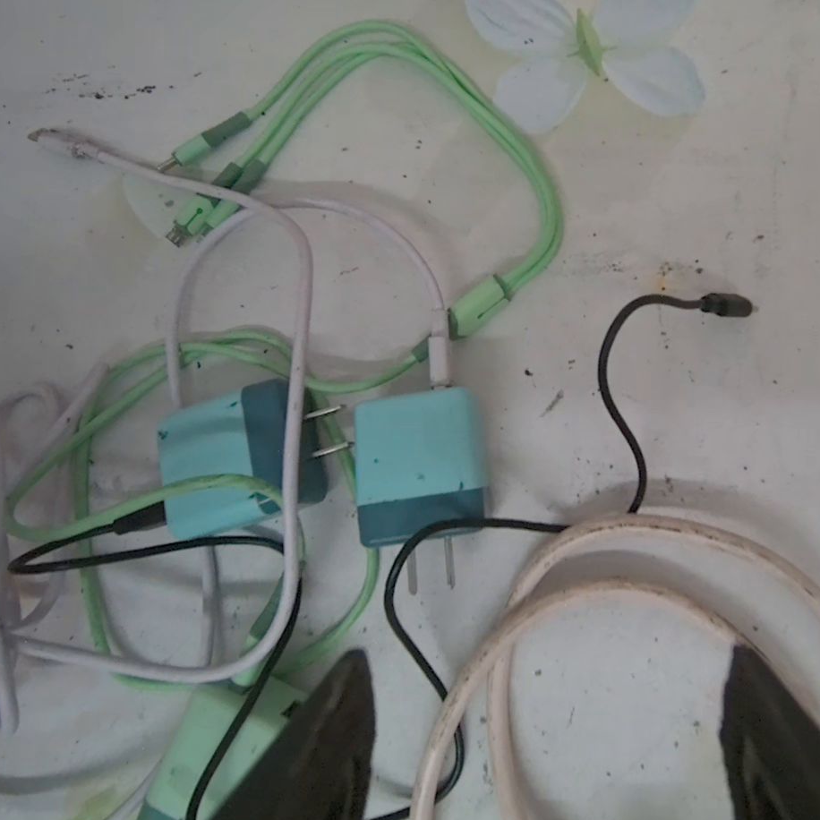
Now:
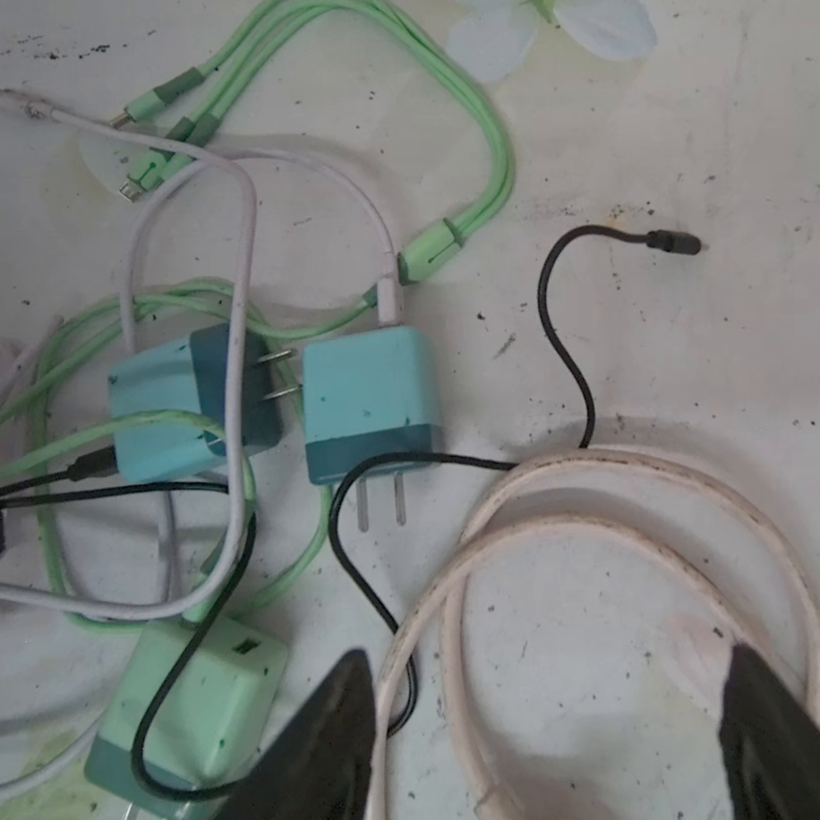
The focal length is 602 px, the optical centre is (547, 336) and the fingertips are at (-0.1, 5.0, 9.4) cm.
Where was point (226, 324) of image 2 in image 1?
[281, 385]
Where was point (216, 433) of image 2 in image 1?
[267, 495]
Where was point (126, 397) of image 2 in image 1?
[177, 453]
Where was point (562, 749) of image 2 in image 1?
[610, 819]
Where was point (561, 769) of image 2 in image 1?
out of view
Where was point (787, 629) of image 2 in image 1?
out of view
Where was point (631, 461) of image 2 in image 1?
[684, 529]
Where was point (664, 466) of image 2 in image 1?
[717, 535]
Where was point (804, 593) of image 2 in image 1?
out of view
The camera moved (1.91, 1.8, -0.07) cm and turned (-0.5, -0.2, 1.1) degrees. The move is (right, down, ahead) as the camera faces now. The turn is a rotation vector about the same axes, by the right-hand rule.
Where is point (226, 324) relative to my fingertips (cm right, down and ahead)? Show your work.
Match in image 1: (281, 385)
Lens distortion: small, but non-square pixels can throw off triangulation
Depth by eye ≈ 20.6 cm
Right of the camera = (x - centre x) × depth / focal length = (226 - 547) × 20.6 / 602 = -11.0 cm
Down from the camera = (y - centre y) × depth / focal length = (324 - 336) × 20.6 / 602 = -0.4 cm
Offset = (right, down, depth) - fingertips = (-11.0, -0.4, 20.6) - (-0.1, 5.0, 9.4) = (-10.9, -5.4, 11.2) cm
Between the fingers? no
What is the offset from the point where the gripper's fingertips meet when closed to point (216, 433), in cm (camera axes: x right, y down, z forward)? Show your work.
Match in image 1: (267, 495)
Lens distortion: small
Corrected for the turn = (267, 495) rotated by (0.5, 0.2, -1.1) degrees = (273, 494)
Shift in y = 494 - 433 = 61 px
Pixels from centre = 494 - 336 = 158 px
Depth = (focal length × move down - pixels from centre × move ahead) / shift = (602 × 1.8 - 158 × (-0.07)) / 61 = (1083.6 - (-11.06)) / 61 = 1094.66 / 61 = 17.9 cm
Right of the camera ≈ -9.9 cm
Down from the camera ≈ 2.7 cm
Offset = (right, down, depth) - fingertips = (-9.9, 2.7, 17.9) - (-0.1, 5.0, 9.4) = (-9.8, -2.3, 8.5) cm
Between the fingers? no
